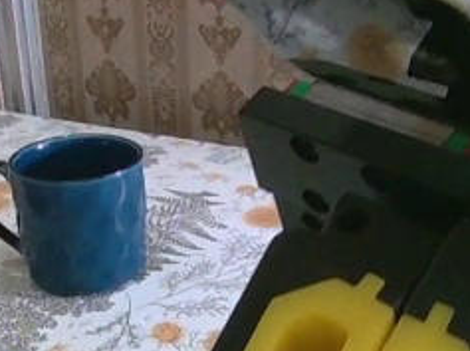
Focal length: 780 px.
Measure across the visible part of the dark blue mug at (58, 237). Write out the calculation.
Actual size ≈ 11.0 cm
Edges: (52, 140), (63, 294)
Apparent size = √((63 − 52)² + (294 − 140)²) = 154 px
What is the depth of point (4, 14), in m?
0.88
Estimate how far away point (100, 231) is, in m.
0.49
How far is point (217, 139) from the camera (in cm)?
84.1
